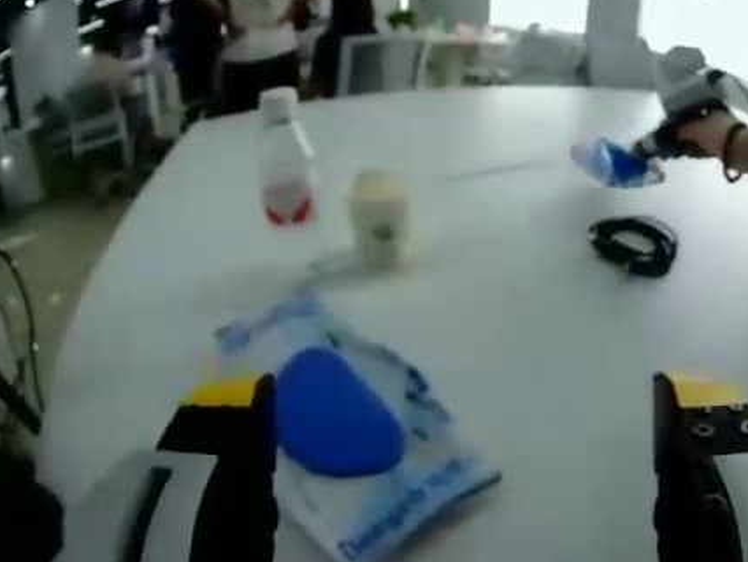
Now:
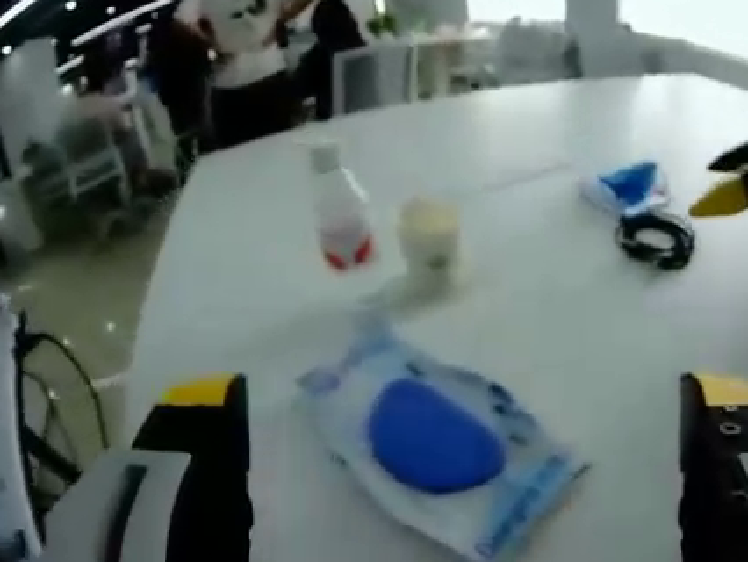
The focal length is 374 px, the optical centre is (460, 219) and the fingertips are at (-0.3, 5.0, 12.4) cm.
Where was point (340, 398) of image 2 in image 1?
[250, 356]
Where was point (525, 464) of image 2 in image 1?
[422, 462]
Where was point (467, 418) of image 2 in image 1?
[374, 400]
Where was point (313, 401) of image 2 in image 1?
[223, 354]
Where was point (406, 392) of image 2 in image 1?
[319, 362]
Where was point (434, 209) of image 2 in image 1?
[387, 178]
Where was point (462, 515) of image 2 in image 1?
[333, 506]
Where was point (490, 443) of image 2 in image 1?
[394, 431]
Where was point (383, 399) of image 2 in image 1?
[293, 365]
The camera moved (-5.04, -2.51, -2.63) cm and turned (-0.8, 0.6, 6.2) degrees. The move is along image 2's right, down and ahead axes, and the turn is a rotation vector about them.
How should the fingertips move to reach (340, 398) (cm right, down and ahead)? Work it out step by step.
In image 1: (250, 356)
Lens distortion: too large to triangulate
Depth by eye: about 25.3 cm
Right of the camera: about -9.2 cm
Down from the camera: about 13.7 cm
From the fingertips = (right, down, depth) - fingertips = (-9.2, 13.7, 25.3) - (-0.3, 5.0, 12.4) = (-8.9, 8.7, 12.9) cm
Would closing now pinch that exact spot? no
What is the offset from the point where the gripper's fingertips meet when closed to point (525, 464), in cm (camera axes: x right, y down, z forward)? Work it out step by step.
In image 1: (422, 462)
Lens distortion: too large to triangulate
Depth by eye: about 20.5 cm
Right of the camera: about 4.3 cm
Down from the camera: about 16.1 cm
From the fingertips = (right, down, depth) - fingertips = (4.3, 16.1, 20.5) - (-0.3, 5.0, 12.4) = (4.6, 11.1, 8.1) cm
Would closing now pinch that exact spot? no
